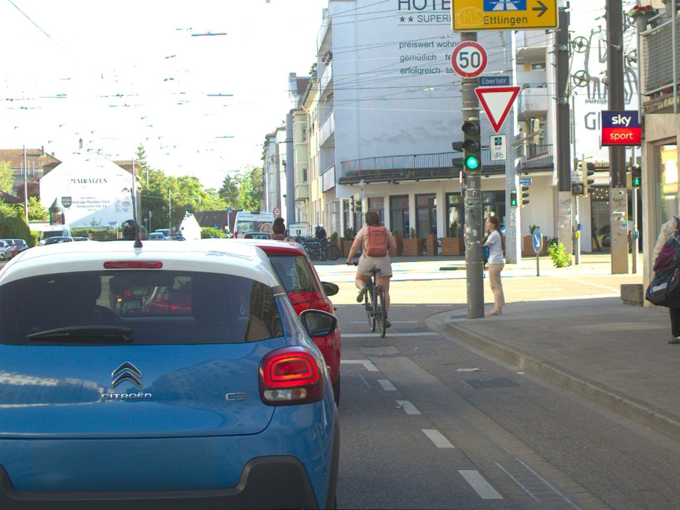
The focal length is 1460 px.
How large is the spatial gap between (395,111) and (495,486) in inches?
2582

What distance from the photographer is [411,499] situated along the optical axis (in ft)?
28.0

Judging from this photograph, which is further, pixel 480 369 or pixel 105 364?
pixel 480 369

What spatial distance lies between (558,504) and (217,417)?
333 centimetres

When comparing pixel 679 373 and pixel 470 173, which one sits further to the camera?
pixel 470 173

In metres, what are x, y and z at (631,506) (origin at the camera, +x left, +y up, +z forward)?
(-1.63, -1.40, 8.15)

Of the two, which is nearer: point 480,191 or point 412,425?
point 412,425

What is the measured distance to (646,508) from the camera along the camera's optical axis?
8.08 m

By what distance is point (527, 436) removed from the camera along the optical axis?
10.9 m

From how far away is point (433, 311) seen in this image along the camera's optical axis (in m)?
26.3

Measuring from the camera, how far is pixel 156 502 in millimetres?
5531

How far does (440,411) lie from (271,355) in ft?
23.0

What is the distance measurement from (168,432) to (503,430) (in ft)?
20.1

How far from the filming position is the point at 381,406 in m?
13.0

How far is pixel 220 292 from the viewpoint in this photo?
592cm

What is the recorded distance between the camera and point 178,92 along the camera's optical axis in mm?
40988

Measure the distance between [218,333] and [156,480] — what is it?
25.7 inches

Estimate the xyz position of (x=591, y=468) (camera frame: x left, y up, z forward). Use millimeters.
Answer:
(-1619, -1368, 9369)

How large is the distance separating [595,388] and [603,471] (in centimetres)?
388

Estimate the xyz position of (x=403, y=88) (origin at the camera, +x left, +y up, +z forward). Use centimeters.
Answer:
(-323, 839, 7392)

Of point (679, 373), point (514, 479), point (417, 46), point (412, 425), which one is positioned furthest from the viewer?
point (417, 46)

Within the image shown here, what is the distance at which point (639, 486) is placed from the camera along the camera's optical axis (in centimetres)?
872

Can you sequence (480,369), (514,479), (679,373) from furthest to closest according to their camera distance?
(480,369)
(679,373)
(514,479)
